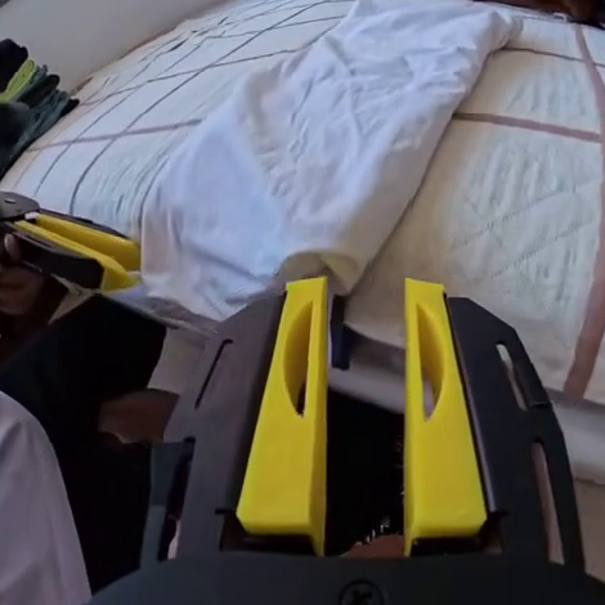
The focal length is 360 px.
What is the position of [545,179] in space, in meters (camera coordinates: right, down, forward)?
(0.157, -0.086, 0.196)

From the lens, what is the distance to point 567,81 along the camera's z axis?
0.258 m

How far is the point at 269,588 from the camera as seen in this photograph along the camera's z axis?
0.044 metres

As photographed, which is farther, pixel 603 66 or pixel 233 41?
pixel 233 41

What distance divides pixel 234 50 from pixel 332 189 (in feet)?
1.893

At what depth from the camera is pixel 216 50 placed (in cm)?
65.4

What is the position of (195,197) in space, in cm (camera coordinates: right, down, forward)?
(-9.6, -9.1, 30.7)

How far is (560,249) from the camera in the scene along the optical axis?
0.173 meters

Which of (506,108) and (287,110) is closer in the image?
(506,108)

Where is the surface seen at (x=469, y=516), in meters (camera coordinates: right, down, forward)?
(0.029, 0.039, 0.053)

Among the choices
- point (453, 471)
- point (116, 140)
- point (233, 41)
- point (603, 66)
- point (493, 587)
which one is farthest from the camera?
point (233, 41)

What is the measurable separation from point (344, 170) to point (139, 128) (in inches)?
15.46

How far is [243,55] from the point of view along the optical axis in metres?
0.553

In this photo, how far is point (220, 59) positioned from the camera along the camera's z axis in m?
0.585

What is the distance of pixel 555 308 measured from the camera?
0.168 metres

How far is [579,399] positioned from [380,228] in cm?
16.4

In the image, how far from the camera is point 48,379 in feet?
1.390

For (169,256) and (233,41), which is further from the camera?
(233,41)

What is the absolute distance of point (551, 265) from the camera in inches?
6.82

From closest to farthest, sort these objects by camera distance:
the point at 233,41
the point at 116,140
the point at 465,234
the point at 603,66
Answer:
the point at 465,234
the point at 603,66
the point at 116,140
the point at 233,41

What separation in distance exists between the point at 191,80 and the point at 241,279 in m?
0.485

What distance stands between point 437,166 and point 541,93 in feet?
0.514

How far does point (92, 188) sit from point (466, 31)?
49.0cm
